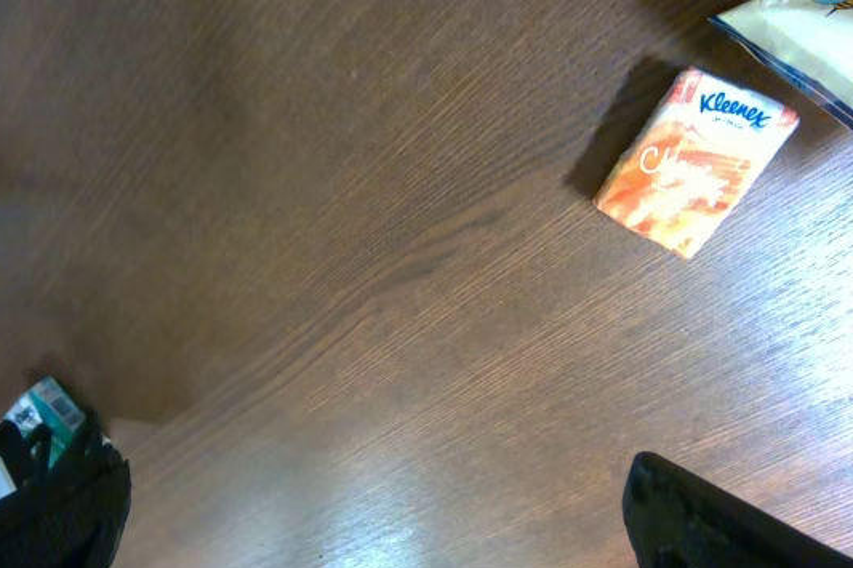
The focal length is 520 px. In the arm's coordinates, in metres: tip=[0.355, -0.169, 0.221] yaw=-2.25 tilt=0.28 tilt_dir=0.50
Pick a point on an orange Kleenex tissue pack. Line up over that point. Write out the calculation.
Orange Kleenex tissue pack: at (716, 135)
Where the gripper would land: (478, 227)
Gap right in the image ≈ 0.105 m
Gap up in the image ≈ 0.056 m
Image right, in the arm's axes = (cos(yaw), sin(yaw)) = (cos(-2.25), sin(-2.25)) = (-0.628, -0.778)
Image up, in the arm's axes = (-sin(yaw), cos(yaw)) = (0.778, -0.628)
Move = gap right * image right + gap up * image up = 0.105 * (-0.628, -0.778) + 0.056 * (0.778, -0.628) = (-0.022, -0.117) m
Goal = tip + move = (0.355, -0.169) + (-0.022, -0.117) = (0.333, -0.286) m
Distance to move = sqrt((-0.022)^2 + (-0.117)^2) = 0.119 m
Lined up to begin with (within 0.02 m)? 0.119 >= 0.02, so no
